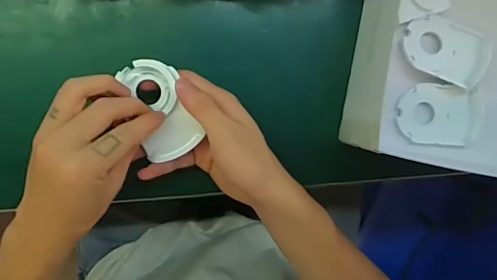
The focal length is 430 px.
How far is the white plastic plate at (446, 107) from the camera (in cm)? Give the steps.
Edges: (395, 117), (484, 117)
Physical size ≈ 8.5 cm
Apparent size = 484 − 395 = 89 px
Distance = focal length × physical size ÷ apparent size = 430 × 8.5 ÷ 89 = 41.1 cm
